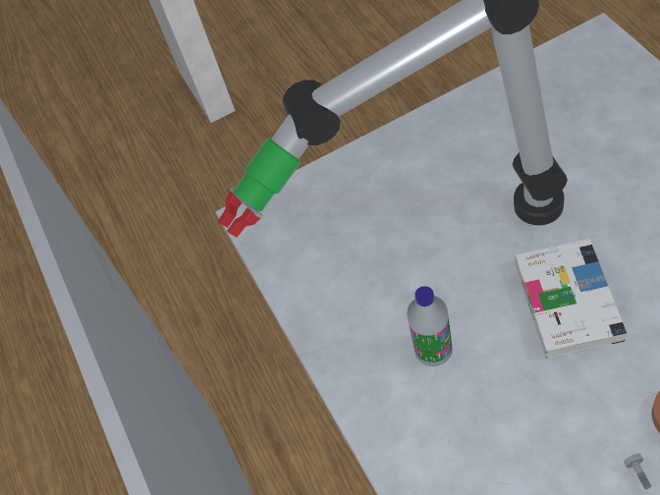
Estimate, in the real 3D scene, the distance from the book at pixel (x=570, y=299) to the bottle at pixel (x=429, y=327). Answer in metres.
0.28
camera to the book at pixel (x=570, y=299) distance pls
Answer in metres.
1.53
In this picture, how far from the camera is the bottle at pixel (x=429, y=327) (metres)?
1.43
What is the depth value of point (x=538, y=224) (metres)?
1.65
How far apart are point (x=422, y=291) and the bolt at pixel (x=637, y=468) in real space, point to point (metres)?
0.42
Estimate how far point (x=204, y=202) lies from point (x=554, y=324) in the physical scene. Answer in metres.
1.55
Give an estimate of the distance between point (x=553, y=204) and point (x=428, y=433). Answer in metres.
0.49
